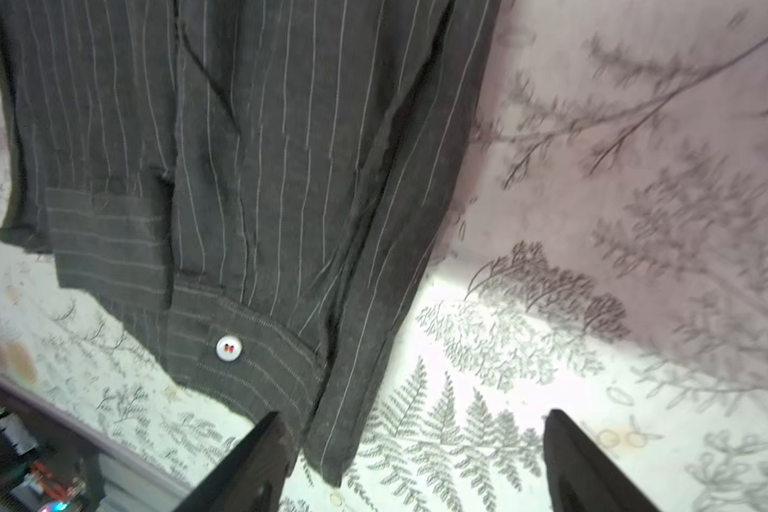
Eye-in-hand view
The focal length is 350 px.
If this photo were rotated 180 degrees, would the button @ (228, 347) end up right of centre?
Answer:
Yes.
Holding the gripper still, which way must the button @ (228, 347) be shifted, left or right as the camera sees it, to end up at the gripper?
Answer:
Right.
